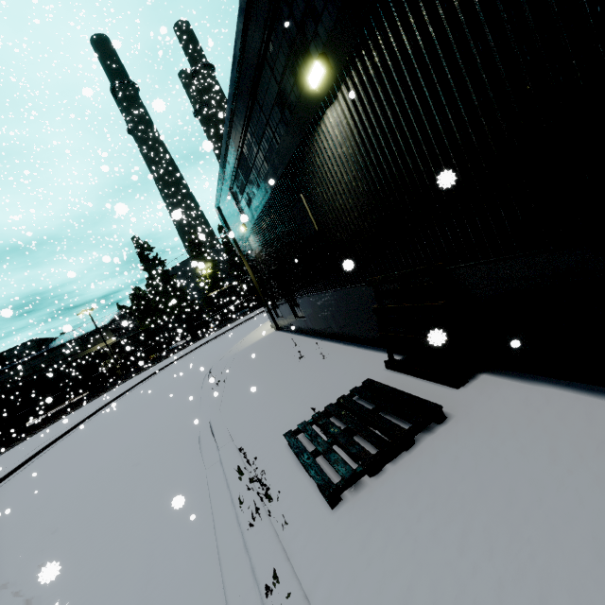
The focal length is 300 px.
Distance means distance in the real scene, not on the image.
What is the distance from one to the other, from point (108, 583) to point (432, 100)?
8065 millimetres

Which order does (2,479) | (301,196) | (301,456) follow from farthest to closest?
(2,479) > (301,196) > (301,456)

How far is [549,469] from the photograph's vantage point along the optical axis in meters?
2.86

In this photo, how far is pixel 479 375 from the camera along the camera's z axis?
471cm

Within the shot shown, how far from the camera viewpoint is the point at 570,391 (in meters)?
3.60

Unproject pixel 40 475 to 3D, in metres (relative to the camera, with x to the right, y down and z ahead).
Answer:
(-10.53, 6.96, 12.14)

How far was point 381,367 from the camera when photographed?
6.65 meters

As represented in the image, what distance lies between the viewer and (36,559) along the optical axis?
6.15 metres

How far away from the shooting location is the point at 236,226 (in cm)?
1537

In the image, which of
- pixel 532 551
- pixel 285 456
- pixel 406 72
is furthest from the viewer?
pixel 285 456

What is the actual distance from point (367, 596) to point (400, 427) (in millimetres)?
1906

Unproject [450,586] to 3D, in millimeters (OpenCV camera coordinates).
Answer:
(1146, 2201, 2344)

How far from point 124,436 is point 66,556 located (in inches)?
269

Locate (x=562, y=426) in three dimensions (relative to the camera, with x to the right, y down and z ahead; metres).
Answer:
(2.77, 1.32, 3.22)

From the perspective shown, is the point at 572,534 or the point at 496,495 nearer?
the point at 572,534

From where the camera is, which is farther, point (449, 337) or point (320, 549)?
point (449, 337)

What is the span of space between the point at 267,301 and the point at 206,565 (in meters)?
13.7

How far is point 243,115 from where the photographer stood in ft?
28.2

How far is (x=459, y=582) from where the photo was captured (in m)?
2.34

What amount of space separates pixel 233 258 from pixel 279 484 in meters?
53.1

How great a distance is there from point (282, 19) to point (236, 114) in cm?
377

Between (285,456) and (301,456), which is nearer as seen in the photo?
(301,456)

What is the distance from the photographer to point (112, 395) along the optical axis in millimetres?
24344
